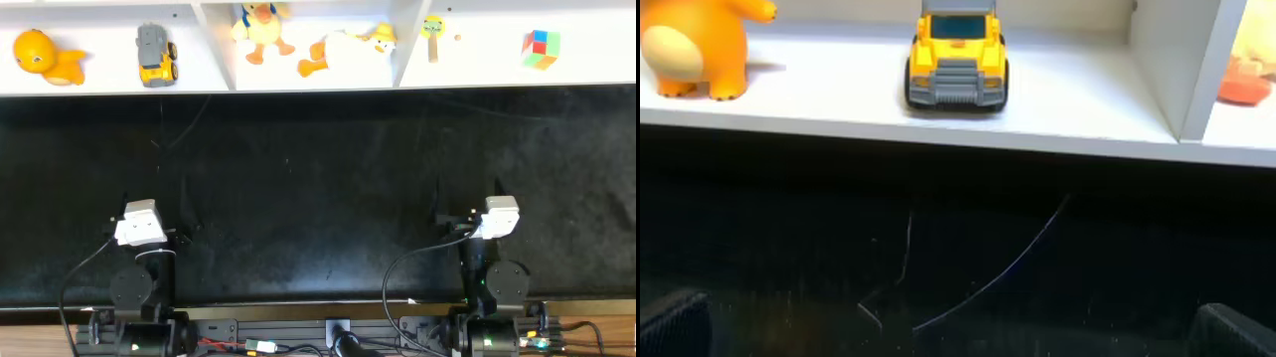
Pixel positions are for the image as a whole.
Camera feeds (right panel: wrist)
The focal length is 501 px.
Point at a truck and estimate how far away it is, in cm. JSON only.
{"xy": [957, 43], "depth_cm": 28.4}
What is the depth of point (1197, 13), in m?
0.27
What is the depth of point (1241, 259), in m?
0.33
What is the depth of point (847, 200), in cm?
38.9
